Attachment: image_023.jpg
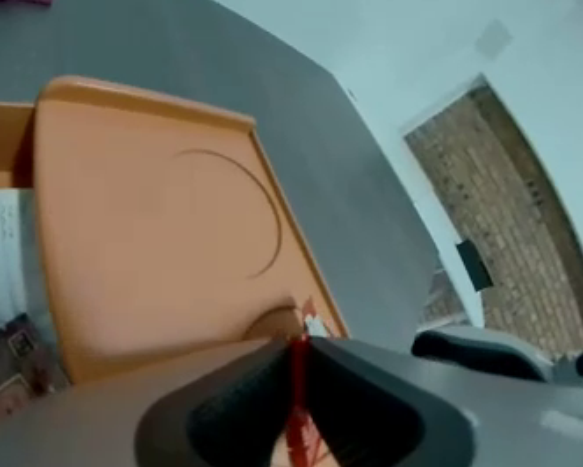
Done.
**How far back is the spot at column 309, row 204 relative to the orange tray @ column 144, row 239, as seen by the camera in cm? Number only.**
25.4

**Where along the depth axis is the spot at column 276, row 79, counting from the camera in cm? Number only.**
47.6

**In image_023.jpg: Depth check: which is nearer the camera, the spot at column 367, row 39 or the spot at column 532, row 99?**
spot at column 367, row 39

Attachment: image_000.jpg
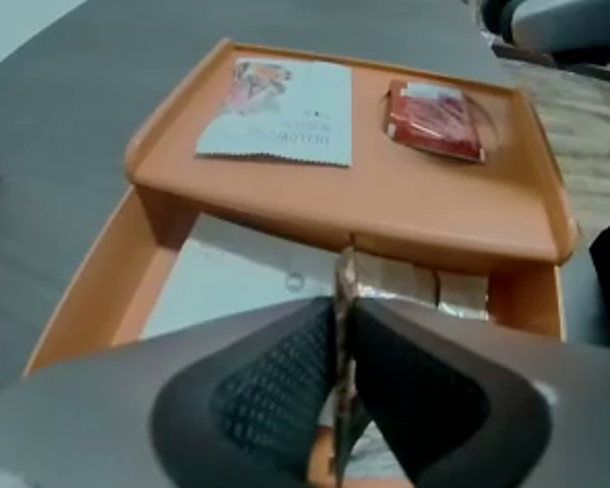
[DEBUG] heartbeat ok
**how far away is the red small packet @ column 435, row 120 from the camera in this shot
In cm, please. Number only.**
16.6

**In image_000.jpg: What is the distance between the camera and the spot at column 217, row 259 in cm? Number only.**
18.8

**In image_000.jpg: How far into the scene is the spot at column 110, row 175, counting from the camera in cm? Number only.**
25.0

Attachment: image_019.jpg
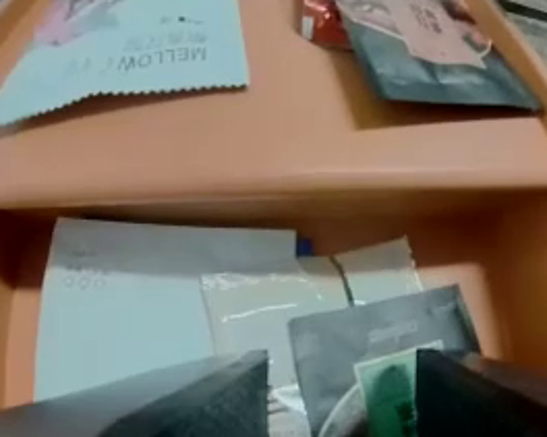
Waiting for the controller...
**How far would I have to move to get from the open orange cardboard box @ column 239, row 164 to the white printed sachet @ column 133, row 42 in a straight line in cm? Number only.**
5.9

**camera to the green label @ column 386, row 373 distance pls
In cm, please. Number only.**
10.5

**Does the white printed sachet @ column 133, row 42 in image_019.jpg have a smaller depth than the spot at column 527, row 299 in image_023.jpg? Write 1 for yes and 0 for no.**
1

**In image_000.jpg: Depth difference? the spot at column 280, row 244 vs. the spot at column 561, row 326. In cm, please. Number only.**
6.6

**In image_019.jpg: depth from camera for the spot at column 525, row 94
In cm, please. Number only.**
9.3

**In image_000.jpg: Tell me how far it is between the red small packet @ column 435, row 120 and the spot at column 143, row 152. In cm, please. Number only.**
17.0

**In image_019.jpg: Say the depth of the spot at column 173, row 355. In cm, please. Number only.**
11.0

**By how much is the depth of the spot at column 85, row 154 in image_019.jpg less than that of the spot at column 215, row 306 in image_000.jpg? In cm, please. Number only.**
9.1

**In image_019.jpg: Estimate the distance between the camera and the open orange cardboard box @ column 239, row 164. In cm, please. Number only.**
8.6

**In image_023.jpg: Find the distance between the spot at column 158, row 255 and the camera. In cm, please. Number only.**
10.5

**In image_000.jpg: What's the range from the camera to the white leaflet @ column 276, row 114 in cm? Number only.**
16.7

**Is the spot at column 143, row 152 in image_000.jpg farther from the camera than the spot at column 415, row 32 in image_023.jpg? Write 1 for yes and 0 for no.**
0

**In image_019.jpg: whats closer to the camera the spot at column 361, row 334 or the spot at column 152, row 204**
spot at column 152, row 204

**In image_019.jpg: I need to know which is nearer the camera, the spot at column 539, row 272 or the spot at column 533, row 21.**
spot at column 539, row 272

